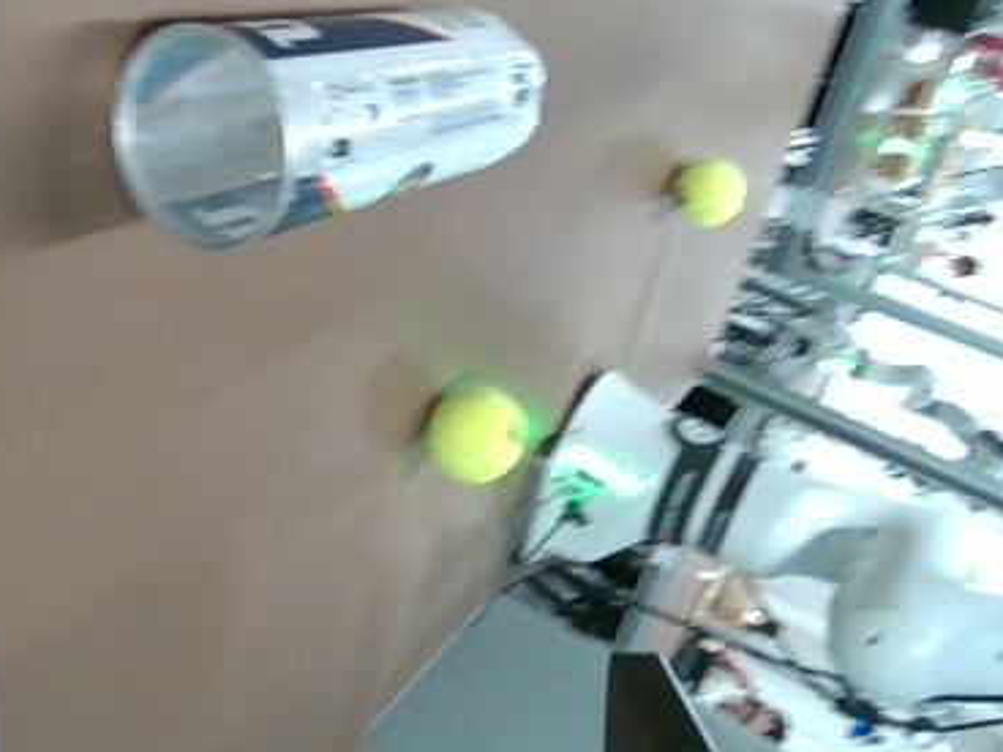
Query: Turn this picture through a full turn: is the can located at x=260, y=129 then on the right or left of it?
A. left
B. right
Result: A
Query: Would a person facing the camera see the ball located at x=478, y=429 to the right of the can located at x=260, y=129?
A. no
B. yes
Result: A
